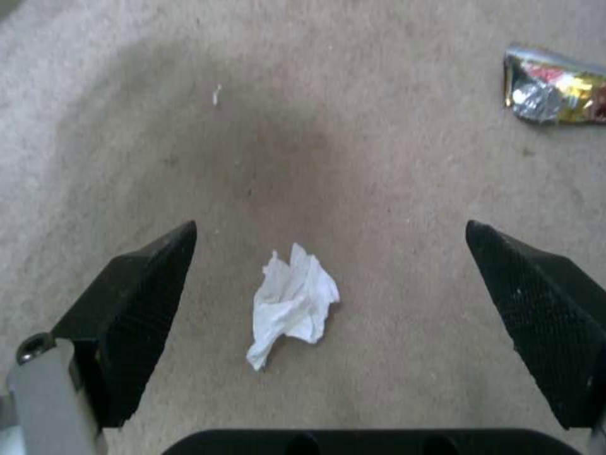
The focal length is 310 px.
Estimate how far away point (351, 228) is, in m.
0.272
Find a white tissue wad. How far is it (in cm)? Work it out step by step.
Location: (293, 299)
Opposite edges: (254, 296), (323, 330)
Apparent size = √((323 - 254)² + (330 - 296)²) = 77 px
True size ≈ 5.9 cm
Distance from the camera = focal length × true size / apparent size = 310 × 5.9 / 77 = 23.8 cm
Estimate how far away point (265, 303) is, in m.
0.248
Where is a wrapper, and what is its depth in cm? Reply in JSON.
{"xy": [550, 87], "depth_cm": 28.3}
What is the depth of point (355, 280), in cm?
25.5
